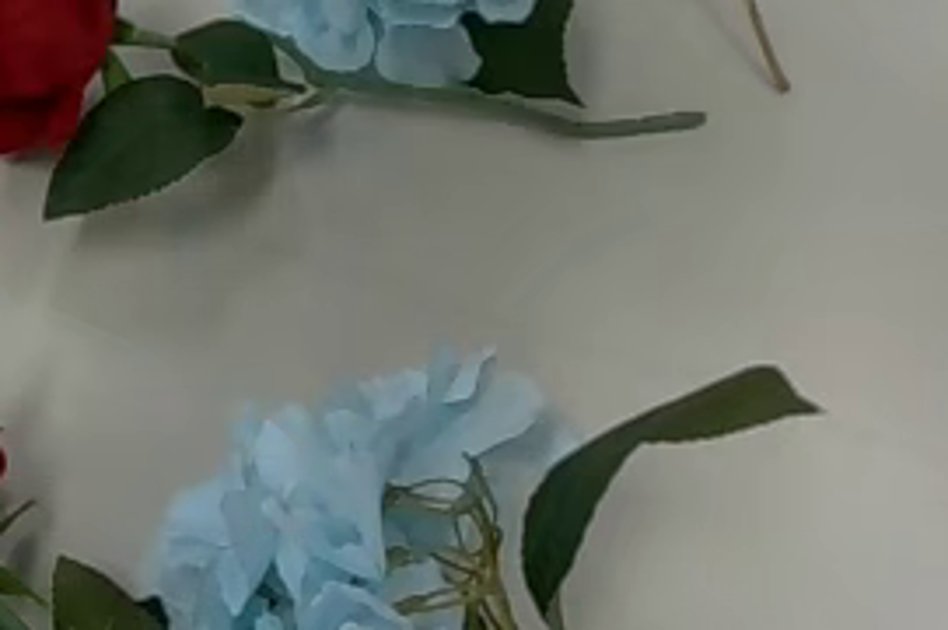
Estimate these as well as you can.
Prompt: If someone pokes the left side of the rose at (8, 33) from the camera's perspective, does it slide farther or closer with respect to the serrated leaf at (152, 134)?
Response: closer

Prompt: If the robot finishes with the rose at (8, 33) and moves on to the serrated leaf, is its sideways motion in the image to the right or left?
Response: right

